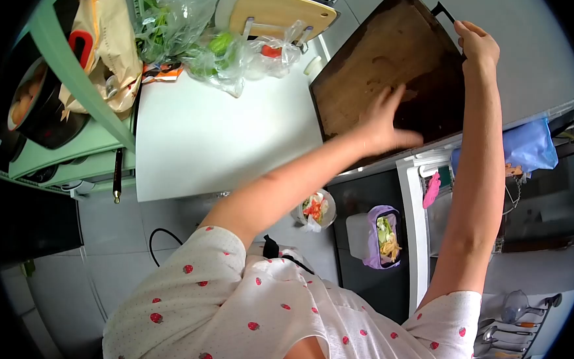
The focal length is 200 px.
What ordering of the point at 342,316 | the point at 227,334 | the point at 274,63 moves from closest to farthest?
the point at 227,334 → the point at 342,316 → the point at 274,63

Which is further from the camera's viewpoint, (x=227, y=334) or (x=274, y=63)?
(x=274, y=63)

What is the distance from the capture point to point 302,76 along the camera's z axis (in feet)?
1.951

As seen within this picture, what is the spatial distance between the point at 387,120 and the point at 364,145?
2.31 inches

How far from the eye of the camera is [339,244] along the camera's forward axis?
1.305 metres

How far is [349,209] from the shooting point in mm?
1226

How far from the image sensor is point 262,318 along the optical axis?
150mm

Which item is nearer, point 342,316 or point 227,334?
point 227,334

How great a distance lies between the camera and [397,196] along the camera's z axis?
77.8 centimetres

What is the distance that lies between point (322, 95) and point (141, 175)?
1.733 ft

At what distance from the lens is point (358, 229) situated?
0.859 metres

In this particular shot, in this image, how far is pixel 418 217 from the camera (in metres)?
0.703

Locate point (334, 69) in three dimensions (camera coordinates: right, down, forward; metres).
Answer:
(0.122, -0.291, 0.464)

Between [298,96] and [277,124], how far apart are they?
12.3 centimetres

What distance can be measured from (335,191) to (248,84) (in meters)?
0.958

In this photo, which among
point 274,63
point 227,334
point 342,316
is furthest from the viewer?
point 274,63

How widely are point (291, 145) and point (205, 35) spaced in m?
0.395

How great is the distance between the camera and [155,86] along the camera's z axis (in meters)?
0.419

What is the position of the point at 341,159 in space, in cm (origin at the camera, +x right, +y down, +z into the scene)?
(7.4, -2.7, 26.6)

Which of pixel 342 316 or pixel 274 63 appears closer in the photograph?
pixel 342 316

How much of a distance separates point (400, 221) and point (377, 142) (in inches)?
26.79

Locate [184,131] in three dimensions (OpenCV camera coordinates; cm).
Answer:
(-25.4, -11.9, 44.4)

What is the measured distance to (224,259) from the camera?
185 mm
